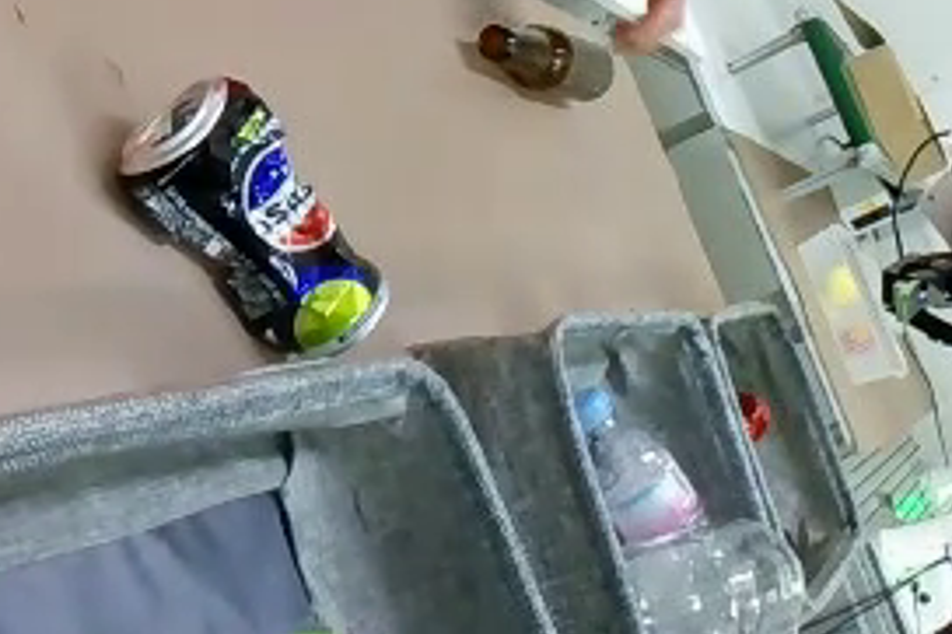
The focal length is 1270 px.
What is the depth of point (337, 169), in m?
0.686
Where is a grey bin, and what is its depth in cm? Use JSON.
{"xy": [407, 551], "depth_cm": 53.1}
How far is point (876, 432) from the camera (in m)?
2.505
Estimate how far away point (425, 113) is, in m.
0.820
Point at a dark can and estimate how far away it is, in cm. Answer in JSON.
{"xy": [204, 173], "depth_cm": 51.1}
